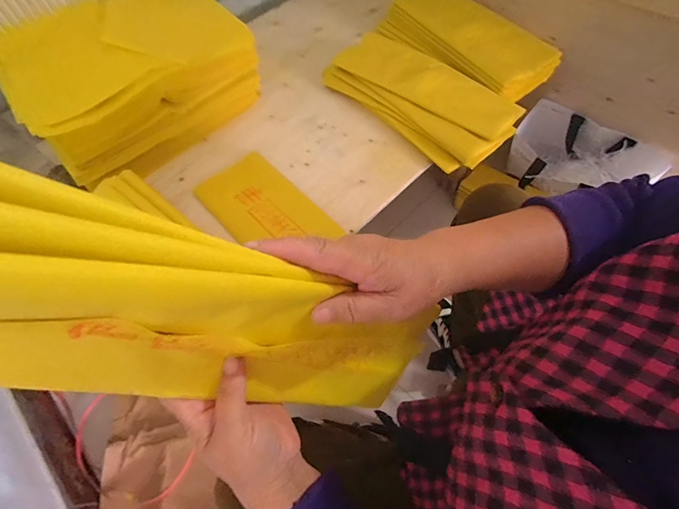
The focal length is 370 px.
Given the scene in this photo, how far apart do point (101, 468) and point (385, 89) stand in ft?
3.264

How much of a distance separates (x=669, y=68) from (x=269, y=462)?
939 millimetres

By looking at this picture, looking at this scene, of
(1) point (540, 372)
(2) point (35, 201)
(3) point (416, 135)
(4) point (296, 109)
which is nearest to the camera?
(2) point (35, 201)

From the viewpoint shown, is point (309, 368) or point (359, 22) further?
point (359, 22)

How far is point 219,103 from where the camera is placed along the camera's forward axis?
68.1cm

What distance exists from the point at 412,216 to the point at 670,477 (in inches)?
36.51

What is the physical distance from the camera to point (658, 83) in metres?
0.726

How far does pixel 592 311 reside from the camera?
246 mm

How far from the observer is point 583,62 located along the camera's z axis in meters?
0.788

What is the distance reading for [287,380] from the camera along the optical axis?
299 millimetres

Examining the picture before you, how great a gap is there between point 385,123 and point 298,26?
422mm

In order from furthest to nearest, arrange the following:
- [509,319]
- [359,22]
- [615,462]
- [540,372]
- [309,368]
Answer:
1. [359,22]
2. [509,319]
3. [309,368]
4. [540,372]
5. [615,462]

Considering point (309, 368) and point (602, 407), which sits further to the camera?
point (309, 368)

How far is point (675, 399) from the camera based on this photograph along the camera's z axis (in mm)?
189

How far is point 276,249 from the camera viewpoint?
20.8cm

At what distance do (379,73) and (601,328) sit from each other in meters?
0.609

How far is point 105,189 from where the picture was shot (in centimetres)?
53.2

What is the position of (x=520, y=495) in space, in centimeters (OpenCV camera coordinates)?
(10.6, 14.1, 21.4)

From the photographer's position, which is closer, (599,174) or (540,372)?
(540,372)

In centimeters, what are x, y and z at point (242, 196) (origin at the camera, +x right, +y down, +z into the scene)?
(-16.6, -9.9, 62.8)

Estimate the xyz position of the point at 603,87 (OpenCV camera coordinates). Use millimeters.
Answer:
(584, -370, 810)

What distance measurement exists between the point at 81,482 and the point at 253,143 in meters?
0.755

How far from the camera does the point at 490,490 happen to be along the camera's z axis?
233 millimetres
